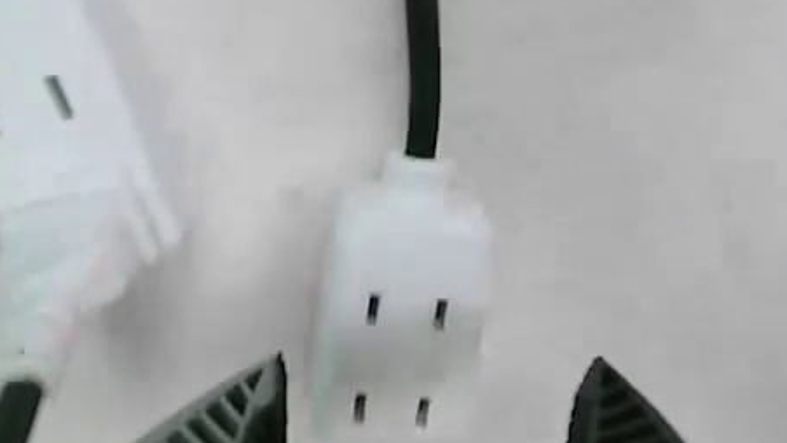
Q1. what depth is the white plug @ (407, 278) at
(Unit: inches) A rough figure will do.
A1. About 6 inches.

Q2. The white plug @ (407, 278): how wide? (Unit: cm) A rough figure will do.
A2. Best guess: 3 centimeters.

